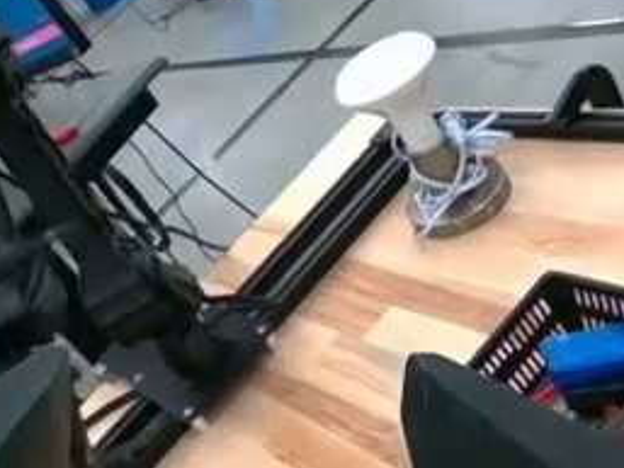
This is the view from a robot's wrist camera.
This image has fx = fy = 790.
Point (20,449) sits 7.7 cm from the camera.
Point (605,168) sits 74.3 cm from the camera.
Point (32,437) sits 8.1 cm from the camera.
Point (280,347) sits 78.4 cm from the camera.
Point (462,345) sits 66.9 cm from the camera.
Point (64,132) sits 121.2 cm from the camera.
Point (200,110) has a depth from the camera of 393.1 cm.
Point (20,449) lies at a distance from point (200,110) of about 394.4 cm.
